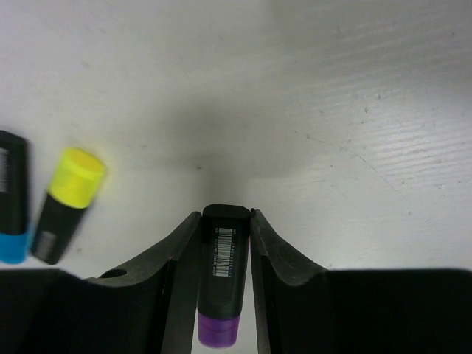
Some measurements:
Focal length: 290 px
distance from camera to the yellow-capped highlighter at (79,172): 172 millimeters.
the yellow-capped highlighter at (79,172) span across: 25 millimeters.
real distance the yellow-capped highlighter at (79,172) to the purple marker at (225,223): 98 millimeters.
